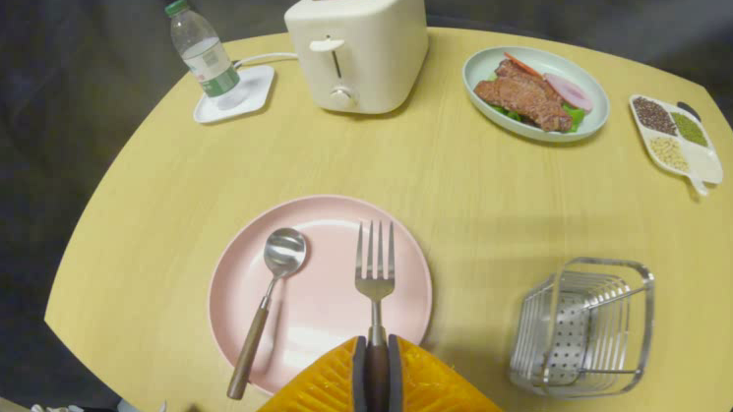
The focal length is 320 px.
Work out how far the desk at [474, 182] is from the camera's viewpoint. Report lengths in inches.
12.8 inches
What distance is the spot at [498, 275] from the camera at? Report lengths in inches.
10.6 inches
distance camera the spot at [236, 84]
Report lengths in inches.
17.7 inches
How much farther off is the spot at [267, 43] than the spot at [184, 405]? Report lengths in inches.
14.0 inches
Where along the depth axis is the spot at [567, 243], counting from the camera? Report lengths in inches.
10.6 inches
